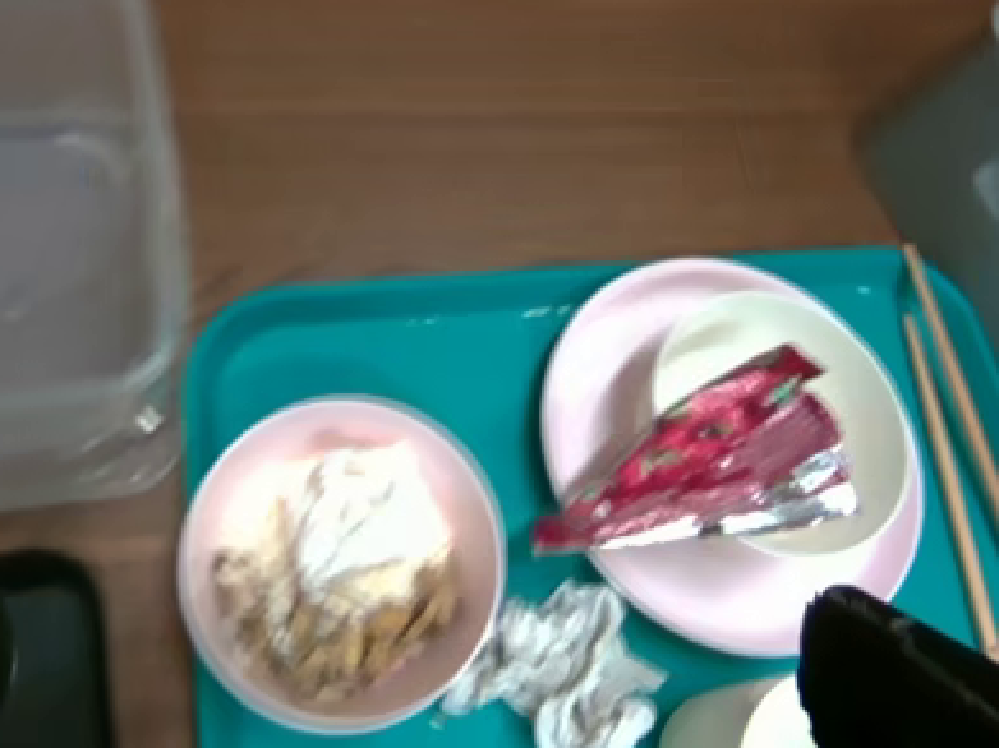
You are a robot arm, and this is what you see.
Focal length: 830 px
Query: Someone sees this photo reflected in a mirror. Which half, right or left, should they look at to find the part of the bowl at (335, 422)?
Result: right
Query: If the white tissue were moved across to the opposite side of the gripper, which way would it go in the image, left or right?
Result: left
